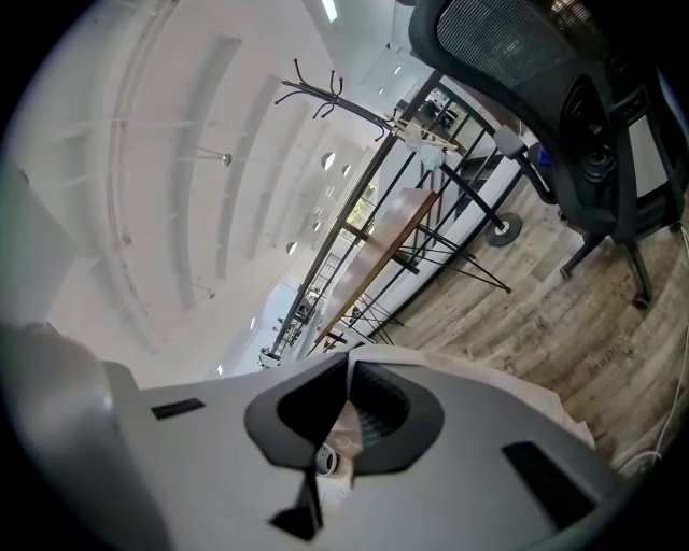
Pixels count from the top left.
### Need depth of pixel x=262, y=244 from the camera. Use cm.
596.8 centimeters

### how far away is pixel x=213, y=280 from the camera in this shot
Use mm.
4297 millimeters

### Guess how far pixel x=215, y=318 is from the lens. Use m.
4.160 meters

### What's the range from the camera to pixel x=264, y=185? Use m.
4.258 meters

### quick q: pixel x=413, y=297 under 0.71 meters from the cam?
no

